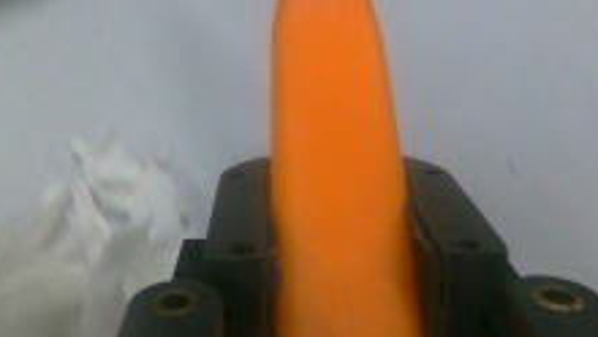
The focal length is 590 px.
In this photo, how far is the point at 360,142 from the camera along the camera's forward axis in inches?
3.61

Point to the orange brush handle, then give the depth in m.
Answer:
(341,186), 0.090 m

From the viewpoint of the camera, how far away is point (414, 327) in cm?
8.1

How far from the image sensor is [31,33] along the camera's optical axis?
237 millimetres

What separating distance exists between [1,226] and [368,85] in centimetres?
14.5

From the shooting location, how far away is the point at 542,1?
24.3 centimetres

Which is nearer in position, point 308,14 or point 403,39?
point 308,14

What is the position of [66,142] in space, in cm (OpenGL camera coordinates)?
(-8.2, 0.9, -20.5)

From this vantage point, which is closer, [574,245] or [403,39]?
[574,245]

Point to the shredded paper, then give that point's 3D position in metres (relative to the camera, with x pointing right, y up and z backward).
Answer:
(69, 243), at (-0.072, -0.023, -0.182)

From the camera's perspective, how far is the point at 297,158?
93 mm

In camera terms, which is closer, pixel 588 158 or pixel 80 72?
pixel 588 158

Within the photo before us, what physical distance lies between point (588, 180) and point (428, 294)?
139 millimetres

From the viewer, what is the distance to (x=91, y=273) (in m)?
0.176

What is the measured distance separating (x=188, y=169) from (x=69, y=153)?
0.142 ft

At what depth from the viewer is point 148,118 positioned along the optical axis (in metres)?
0.211

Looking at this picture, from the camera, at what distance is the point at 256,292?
0.076 m

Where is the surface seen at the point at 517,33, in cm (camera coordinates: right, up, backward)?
(8.5, 5.2, -23.3)

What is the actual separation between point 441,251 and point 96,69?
184 mm
